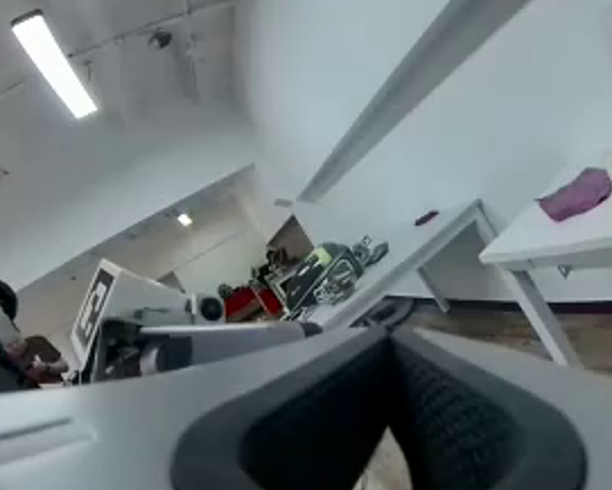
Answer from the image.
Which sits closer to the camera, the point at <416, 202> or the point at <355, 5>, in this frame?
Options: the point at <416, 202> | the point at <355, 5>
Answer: the point at <355, 5>
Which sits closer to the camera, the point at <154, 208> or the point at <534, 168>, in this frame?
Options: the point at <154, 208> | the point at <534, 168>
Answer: the point at <534, 168>
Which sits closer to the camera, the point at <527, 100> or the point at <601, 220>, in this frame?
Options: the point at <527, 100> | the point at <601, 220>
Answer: the point at <601, 220>
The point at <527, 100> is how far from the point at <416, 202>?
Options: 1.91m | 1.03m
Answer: 1.03m
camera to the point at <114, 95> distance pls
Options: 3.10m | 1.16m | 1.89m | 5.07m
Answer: 3.10m
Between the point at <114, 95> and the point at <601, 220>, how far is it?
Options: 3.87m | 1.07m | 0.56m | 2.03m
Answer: 3.87m
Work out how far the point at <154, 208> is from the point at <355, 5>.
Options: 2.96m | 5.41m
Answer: 2.96m
